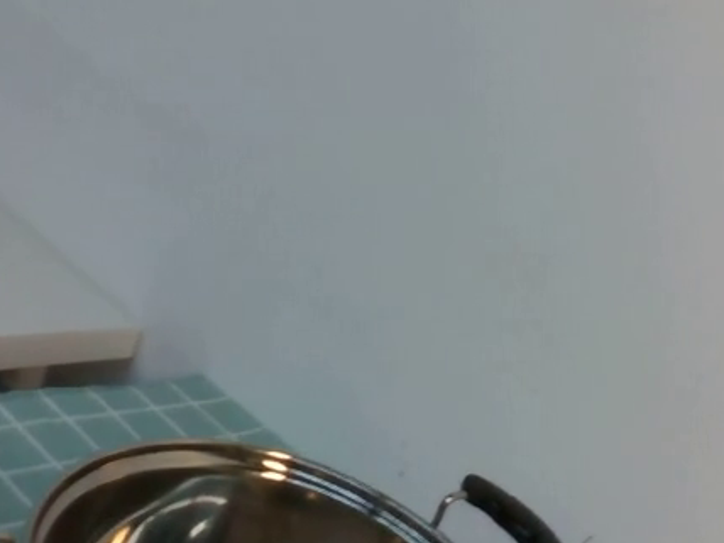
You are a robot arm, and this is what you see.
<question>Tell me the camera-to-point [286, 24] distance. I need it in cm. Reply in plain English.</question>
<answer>About 83.9 cm.</answer>
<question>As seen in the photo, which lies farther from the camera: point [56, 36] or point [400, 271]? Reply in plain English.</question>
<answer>Point [56, 36] is further away.</answer>
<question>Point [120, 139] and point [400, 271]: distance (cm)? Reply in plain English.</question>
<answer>Roughly 33.3 cm in a straight line.</answer>
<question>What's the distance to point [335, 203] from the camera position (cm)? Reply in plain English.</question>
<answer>Point [335, 203] sits about 81.9 cm away.</answer>
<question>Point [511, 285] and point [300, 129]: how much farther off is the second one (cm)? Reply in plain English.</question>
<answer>Something like 11.6 cm.</answer>
